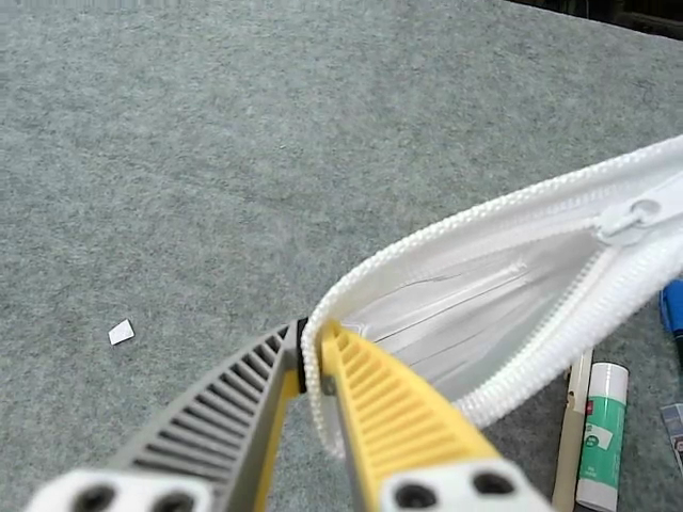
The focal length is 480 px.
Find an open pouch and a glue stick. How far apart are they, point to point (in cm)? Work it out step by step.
Open pouch: pixel (481, 309), depth ≈ 14.7 cm
Glue stick: pixel (601, 427), depth ≈ 27.9 cm
Difference in the image plane ≈ 13.8 cm
Depth difference = 27.9 − 14.7 = 13.2 cm
Distance = √(difference in the image plane² + depth difference²) = √(13.8² + 13.2²) = 19.1 cm
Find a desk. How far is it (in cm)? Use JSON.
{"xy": [160, 160], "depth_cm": 37.4}
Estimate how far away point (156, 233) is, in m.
0.35
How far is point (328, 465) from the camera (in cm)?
28.2
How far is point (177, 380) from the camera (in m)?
0.30
